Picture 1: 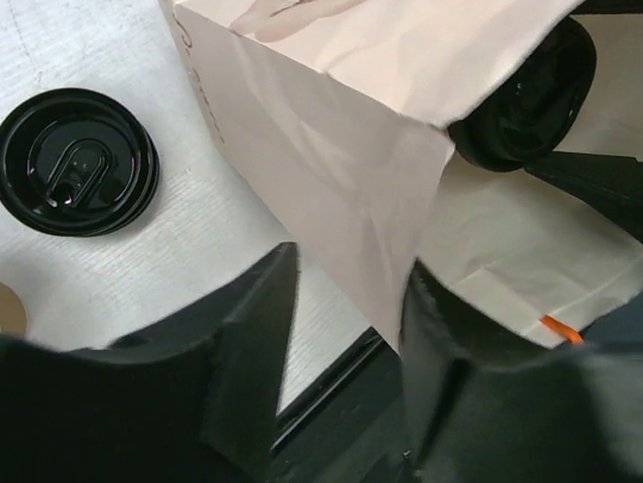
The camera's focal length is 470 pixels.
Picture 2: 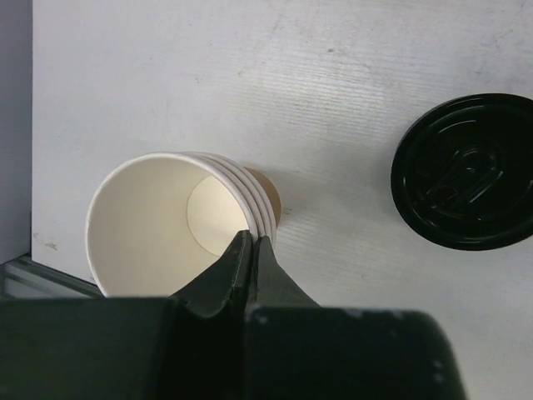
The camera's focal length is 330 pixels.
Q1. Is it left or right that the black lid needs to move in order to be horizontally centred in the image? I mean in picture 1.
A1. right

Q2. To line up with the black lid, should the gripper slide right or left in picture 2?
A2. right

